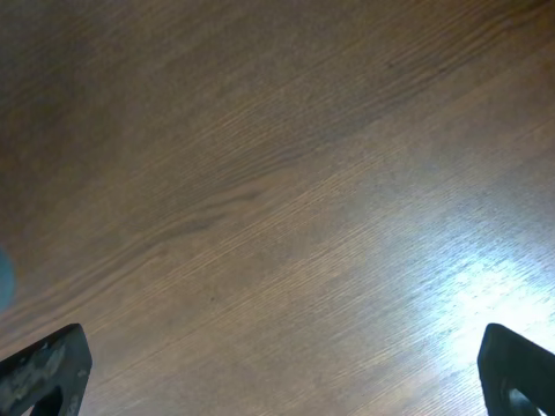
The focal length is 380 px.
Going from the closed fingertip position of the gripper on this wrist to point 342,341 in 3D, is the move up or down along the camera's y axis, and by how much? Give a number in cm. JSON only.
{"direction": "down", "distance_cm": 8.7}

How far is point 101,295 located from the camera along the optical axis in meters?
0.338

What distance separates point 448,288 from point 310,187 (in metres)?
0.155

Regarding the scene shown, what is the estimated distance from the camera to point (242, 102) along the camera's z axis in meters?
0.320

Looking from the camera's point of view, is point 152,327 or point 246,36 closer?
point 246,36

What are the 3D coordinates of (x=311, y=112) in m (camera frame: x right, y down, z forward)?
(0.029, -0.082, 0.320)

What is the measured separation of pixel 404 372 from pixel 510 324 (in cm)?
10.8

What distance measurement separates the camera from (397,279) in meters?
0.334

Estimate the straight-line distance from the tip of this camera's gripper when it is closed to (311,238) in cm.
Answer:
23.8

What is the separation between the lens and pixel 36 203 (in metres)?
0.330

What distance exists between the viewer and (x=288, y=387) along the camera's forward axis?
345mm

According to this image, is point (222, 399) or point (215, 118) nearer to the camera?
point (215, 118)

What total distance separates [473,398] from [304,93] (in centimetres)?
32.2

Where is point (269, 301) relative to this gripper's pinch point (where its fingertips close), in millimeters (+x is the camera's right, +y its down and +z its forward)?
(-9, 49, 242)

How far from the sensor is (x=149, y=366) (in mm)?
344

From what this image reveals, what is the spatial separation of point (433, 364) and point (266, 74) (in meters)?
0.302

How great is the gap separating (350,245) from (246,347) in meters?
0.132

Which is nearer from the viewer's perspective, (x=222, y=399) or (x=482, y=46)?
(x=482, y=46)

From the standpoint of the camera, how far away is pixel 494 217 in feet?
1.076

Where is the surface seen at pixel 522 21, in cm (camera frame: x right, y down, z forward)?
(20.9, -16.0, 31.1)

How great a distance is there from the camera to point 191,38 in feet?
1.034

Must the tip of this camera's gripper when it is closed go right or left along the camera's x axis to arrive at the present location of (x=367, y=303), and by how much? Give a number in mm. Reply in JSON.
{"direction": "right", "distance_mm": 79}

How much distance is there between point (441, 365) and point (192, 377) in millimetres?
230

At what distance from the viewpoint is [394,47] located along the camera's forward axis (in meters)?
0.314

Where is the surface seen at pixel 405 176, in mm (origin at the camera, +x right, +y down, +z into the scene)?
(112, -28, 325)
